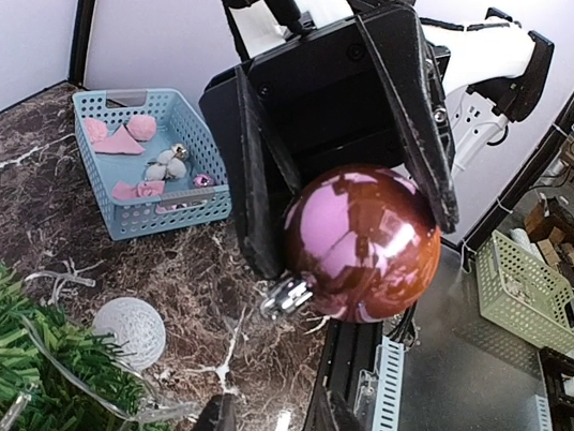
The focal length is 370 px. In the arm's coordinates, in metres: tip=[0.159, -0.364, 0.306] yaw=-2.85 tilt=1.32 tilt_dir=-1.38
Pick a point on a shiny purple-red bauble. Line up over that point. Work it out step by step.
Shiny purple-red bauble: pixel (362, 243)
Spot straight below the gripper: below the picture
Offset right in the picture ≈ 0.007 m
Offset up in the picture ≈ 0.027 m
Picture right, in the arm's axes = (cos(yaw), sin(yaw)) = (cos(-2.85), sin(-2.85)) = (-0.958, -0.287)
Picture up, in the arm's axes = (-sin(yaw), cos(yaw)) = (0.287, -0.958)
Move = offset right × picture right + offset up × picture up = 0.007 × (-0.958, -0.287) + 0.027 × (0.287, -0.958) = (0.001, -0.028) m
Target = tip + move = (0.159, -0.364) + (0.001, -0.028) = (0.160, -0.392) m
Length of the move = √(0.001² + (-0.028)²) = 0.028 m
Lined up before moving (within 0.02 m)? 0.028 ≥ 0.02, so no
